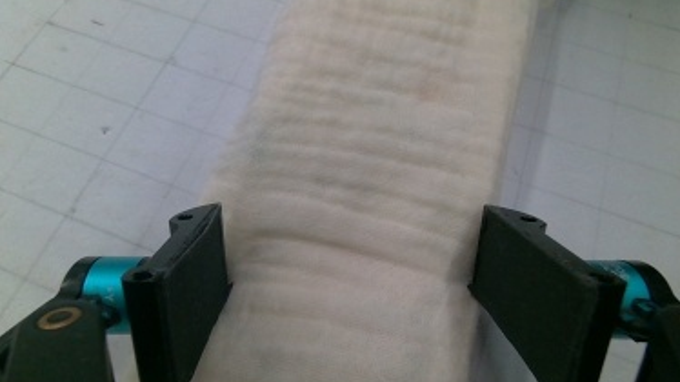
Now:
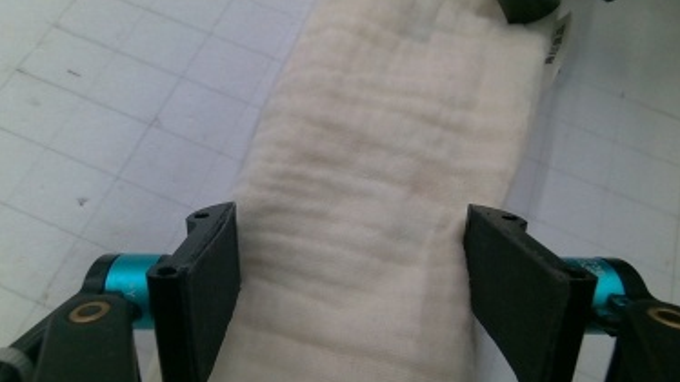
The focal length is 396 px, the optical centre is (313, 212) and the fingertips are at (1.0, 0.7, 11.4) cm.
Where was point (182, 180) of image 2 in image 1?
[195, 109]
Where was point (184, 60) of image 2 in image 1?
[196, 7]
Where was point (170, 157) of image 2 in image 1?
[185, 89]
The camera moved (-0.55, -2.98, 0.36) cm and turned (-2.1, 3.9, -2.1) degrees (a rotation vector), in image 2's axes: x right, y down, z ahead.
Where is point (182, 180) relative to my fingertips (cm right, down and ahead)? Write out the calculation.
Match in image 1: (195, 109)
Lens distortion: small
Without the rotation = (195, 109) rotated by (2.1, -3.9, 2.1) degrees = (168, 86)
Shift in y = 86 - 180 = -94 px
Pixels from centre = 86 - 212 = -126 px
Depth = (focal length × move down - pixels from centre × move ahead) / shift = (396 × (-2.98) - (-126) × 0.36) / (-94) = (-1180.08 - (-45.36)) / (-94) = -1134.72 / (-94) = 12.1 cm
Right of the camera = (x - centre x) × depth / focal length = (182 - 313) × 12.1 / 396 = -4.0 cm
Down from the camera = (y - centre y) × depth / focal length = (180 - 212) × 12.1 / 396 = -1.0 cm
Offset = (right, down, depth) - fingertips = (-4.0, -1.0, 12.1) - (1.0, 0.7, 11.4) = (-5.0, -1.7, 0.7) cm
Is that point where the fingertips would close? maybe
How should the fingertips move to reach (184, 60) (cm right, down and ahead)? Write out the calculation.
Match in image 1: (196, 7)
Lens distortion: small
Without the rotation = (196, 7) rotated by (2.1, -3.9, 2.1) degrees = (172, -22)
Shift in y = -22 - 60 = -82 px
Pixels from centre = -22 - 212 = -234 px
Depth = (focal length × move down - pixels from centre × move ahead) / shift = (396 × (-2.98) - (-234) × 0.36) / (-82) = (-1180.08 - (-84.24)) / (-82) = -1095.84 / (-82) = 13.4 cm
Right of the camera = (x - centre x) × depth / focal length = (184 - 313) × 13.4 / 396 = -4.4 cm
Down from the camera = (y - centre y) × depth / focal length = (60 - 212) × 13.4 / 396 = -5.1 cm
Offset = (right, down, depth) - fingertips = (-4.4, -5.1, 13.4) - (1.0, 0.7, 11.4) = (-5.4, -5.8, 2.0) cm
Is that point where the fingertips would close? no
